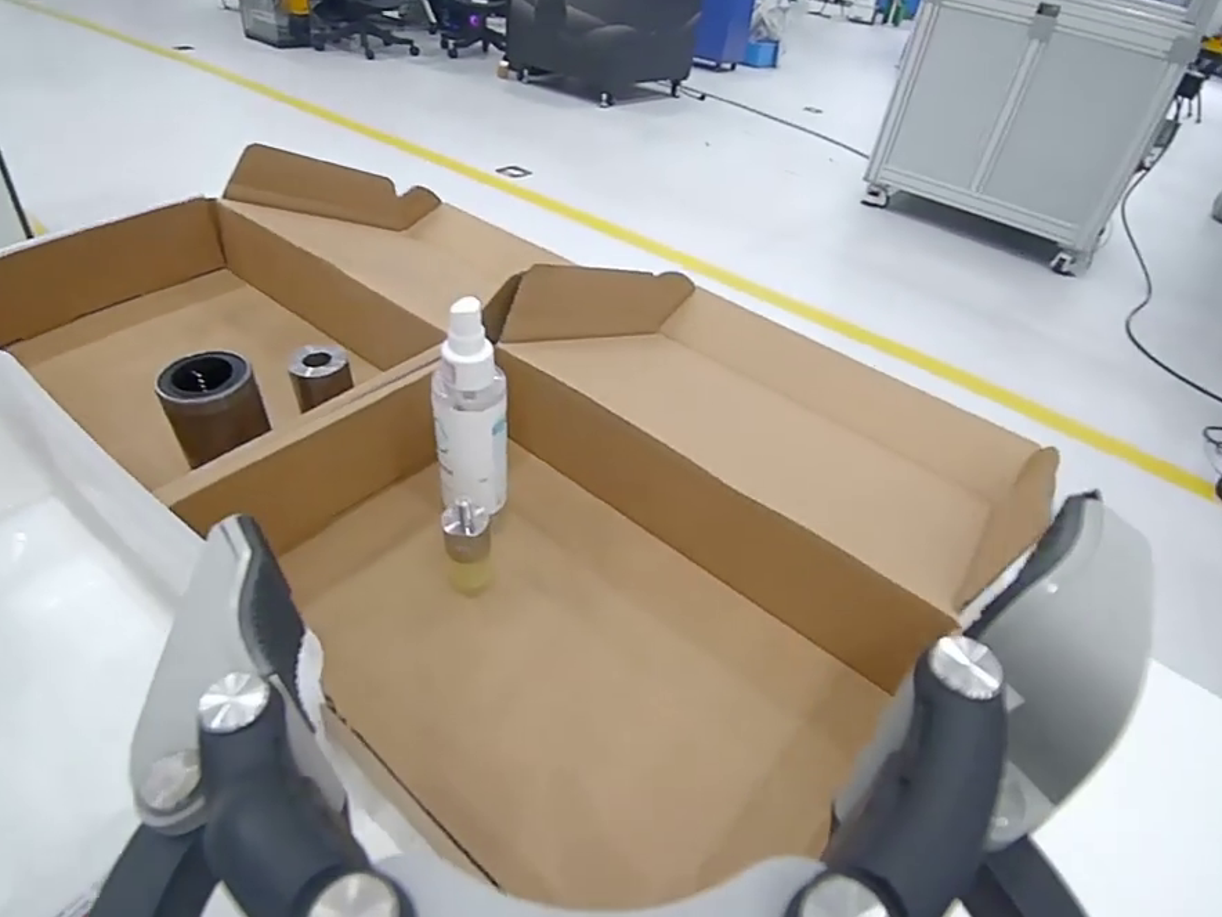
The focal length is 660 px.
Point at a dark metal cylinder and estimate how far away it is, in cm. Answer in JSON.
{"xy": [213, 405], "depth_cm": 37.1}
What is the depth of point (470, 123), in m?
3.11
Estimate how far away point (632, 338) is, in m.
0.55
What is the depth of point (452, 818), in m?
0.29
